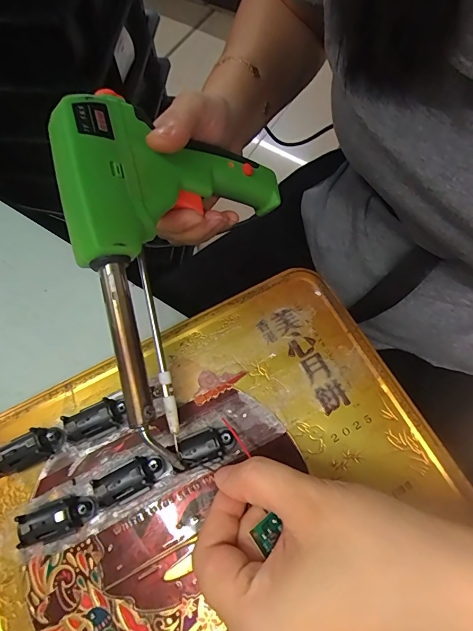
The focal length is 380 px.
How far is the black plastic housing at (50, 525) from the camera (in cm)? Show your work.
Edges: (17, 535), (96, 504)
Real size ≈ 4.2 cm
Apparent size = √((96 − 17)² + (535 − 504)²) = 85 px
Distance = focal length × real size ÷ apparent size = 380 × 4.2 ÷ 85 = 18.8 cm
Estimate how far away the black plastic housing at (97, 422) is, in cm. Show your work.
Edges: (63, 430), (125, 408)
Real size ≈ 3.6 cm
Apparent size = √((125 − 63)² + (430 − 408)²) = 66 px
Distance = focal length × real size ÷ apparent size = 380 × 3.6 ÷ 66 = 20.7 cm
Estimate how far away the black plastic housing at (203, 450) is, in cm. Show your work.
Edges: (180, 454), (233, 437)
Real size ≈ 2.9 cm
Apparent size = √((233 − 180)² + (454 − 437)²) = 56 px
Distance = focal length × real size ÷ apparent size = 380 × 2.9 ÷ 56 = 19.7 cm
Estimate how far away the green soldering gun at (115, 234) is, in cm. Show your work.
Edges: (68, 96), (185, 469)
Real size ≈ 21.3 cm
Apparent size = √((185 − 68)² + (469 − 96)²) = 391 px
Distance = focal length × real size ÷ apparent size = 380 × 21.3 ÷ 391 = 20.7 cm
